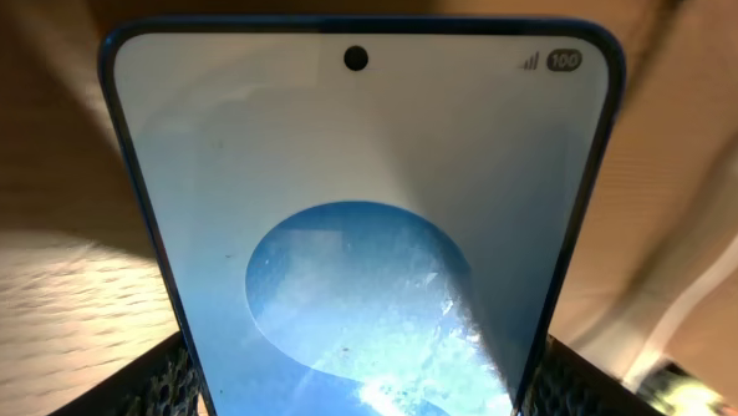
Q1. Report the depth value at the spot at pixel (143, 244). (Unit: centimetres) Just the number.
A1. 9.7

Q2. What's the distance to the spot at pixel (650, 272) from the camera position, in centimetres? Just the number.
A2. 36.1

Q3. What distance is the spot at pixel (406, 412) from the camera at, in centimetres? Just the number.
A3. 8.8

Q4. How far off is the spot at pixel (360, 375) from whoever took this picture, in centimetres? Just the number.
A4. 8.4

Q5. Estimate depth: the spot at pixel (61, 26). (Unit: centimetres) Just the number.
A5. 6.8

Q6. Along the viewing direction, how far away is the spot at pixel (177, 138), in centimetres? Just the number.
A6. 6.3

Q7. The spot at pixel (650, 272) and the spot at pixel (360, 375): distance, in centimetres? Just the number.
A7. 37.7

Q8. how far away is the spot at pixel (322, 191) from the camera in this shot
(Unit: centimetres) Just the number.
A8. 6.6

